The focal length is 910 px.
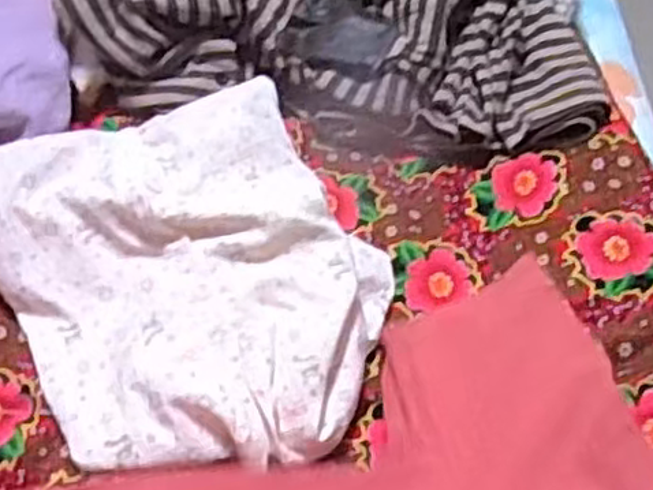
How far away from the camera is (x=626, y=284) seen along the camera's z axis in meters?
0.66

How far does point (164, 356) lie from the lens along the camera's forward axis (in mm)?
607

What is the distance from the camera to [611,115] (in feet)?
2.46

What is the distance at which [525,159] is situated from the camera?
2.443 feet

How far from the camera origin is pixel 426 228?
2.433ft

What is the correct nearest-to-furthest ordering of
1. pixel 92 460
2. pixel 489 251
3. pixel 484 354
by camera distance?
pixel 92 460 < pixel 484 354 < pixel 489 251

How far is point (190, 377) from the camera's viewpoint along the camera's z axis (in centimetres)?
59.8

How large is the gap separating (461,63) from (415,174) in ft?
0.35

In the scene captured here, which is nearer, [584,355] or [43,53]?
[584,355]

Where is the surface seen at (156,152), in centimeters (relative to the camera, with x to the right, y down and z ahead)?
(-12.8, -7.0, 68.2)

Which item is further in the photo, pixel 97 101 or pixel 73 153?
pixel 97 101

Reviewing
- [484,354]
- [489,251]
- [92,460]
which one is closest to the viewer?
[92,460]

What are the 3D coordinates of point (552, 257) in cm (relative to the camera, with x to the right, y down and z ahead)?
(17.1, 0.9, 68.9)

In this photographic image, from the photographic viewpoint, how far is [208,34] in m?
0.78

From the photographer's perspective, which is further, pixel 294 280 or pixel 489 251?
pixel 489 251

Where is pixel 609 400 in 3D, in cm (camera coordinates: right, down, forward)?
(18.5, 10.2, 59.4)

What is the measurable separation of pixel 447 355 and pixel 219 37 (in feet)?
1.11

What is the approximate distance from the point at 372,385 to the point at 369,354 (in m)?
0.02

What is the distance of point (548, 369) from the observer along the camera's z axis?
622mm

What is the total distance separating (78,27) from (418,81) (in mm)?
290

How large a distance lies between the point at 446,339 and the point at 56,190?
0.31 m

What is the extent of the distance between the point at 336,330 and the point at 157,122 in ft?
0.77

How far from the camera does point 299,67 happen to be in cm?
79.3
